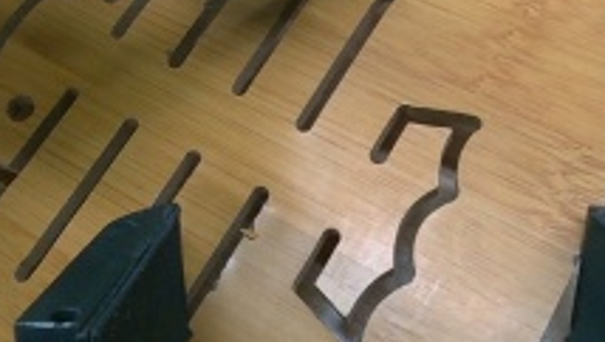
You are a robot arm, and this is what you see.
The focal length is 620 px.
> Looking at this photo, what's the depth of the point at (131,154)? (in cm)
10.6 cm.
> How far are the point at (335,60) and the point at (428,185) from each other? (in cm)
2.8 cm.
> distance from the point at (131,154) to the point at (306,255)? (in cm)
3.6 cm.
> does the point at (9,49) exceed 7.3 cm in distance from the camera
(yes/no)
Yes.
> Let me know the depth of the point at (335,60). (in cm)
10.7 cm.
